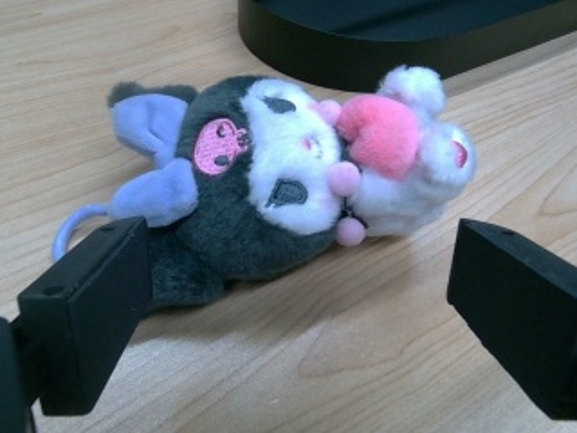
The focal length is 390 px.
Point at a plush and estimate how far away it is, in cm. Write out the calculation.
Pixel: (291, 174)
Edge pixels: (112, 197), (471, 175)
Size in the image = √((471 - 112)² + (197 - 175)²) = 360 px
True size ≈ 11.0 cm
Distance from the camera = focal length · true size / size in the image = 390 · 11.0 / 360 = 11.9 cm
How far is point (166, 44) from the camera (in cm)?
24.2
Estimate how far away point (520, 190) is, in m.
0.176
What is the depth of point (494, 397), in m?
0.122
